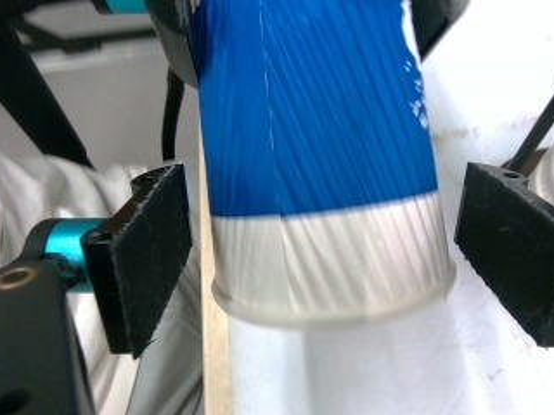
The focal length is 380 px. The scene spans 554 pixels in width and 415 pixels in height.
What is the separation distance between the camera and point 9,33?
14.19 inches

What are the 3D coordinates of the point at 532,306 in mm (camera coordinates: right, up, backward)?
(53, -21, -75)

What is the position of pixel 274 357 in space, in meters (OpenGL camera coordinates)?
(-0.001, -0.074, -0.185)

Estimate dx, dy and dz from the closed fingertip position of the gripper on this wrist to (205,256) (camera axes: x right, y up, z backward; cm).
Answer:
(-5.6, -2.3, -11.3)

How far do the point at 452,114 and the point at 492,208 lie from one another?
184 millimetres

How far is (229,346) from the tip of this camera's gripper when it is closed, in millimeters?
108

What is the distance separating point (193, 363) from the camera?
0.283 m

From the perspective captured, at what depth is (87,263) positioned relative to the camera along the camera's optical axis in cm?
7.3

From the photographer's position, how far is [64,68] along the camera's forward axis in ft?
4.285

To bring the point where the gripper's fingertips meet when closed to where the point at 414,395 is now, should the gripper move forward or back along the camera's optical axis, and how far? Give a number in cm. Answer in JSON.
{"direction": "forward", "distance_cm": 5.6}

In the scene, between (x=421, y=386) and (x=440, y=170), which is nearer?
(x=421, y=386)

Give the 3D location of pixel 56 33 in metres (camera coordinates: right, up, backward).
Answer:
(-0.762, 0.603, -1.328)

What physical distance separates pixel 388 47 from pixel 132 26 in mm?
1511

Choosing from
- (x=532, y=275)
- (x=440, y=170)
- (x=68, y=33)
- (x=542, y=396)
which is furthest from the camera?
(x=68, y=33)

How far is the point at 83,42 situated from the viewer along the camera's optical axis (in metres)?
1.361

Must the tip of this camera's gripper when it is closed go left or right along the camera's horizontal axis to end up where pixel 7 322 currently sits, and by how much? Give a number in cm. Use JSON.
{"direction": "left", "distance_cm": 5.4}

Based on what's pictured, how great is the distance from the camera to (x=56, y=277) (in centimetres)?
6.7

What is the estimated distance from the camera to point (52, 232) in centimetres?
8.3

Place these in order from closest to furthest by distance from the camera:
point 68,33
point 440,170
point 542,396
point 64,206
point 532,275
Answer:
point 532,275, point 542,396, point 440,170, point 64,206, point 68,33

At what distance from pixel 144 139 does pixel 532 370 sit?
42.66 inches

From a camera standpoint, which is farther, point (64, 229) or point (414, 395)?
point (414, 395)

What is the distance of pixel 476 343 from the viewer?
175mm

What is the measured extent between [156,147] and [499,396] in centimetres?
103.6

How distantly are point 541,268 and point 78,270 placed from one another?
9.3 centimetres

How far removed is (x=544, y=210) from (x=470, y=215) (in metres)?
0.026

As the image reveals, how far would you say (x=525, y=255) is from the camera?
0.251 ft

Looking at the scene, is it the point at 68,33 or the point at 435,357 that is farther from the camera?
the point at 68,33
